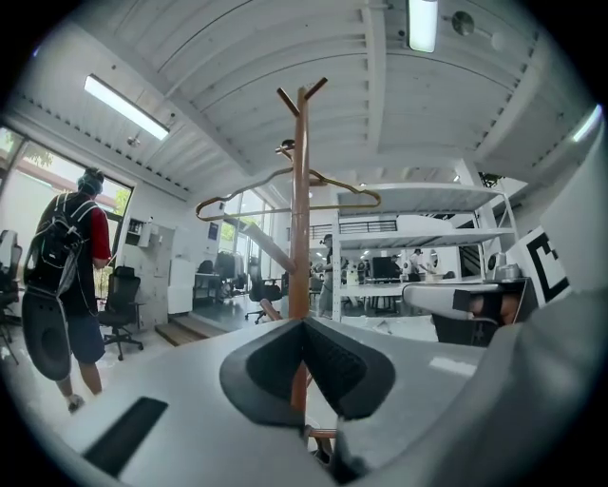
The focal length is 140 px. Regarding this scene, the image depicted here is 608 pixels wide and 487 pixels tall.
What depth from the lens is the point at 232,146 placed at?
1731mm

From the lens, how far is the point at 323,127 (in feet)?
5.03

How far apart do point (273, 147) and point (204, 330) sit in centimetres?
291.4

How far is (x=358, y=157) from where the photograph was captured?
5.844 feet

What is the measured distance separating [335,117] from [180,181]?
3.10m

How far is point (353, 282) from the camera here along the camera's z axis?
1.35 metres

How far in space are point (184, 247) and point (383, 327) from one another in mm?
3491

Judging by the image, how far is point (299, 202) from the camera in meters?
0.24

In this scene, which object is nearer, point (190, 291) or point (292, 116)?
point (292, 116)

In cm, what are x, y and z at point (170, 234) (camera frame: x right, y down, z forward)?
(-252.5, -19.3, 214.3)

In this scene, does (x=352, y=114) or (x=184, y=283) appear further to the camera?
(x=184, y=283)

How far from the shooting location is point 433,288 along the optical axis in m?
0.11

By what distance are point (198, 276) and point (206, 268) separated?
0.27 meters

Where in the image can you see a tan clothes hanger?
(237, 198)

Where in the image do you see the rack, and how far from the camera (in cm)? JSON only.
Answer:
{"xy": [300, 189], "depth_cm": 25.0}

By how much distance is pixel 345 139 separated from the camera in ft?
5.54

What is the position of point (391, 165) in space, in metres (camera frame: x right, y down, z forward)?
(1.251, -1.130, 1.693)

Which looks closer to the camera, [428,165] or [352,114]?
[352,114]

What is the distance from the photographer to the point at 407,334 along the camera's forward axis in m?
0.85
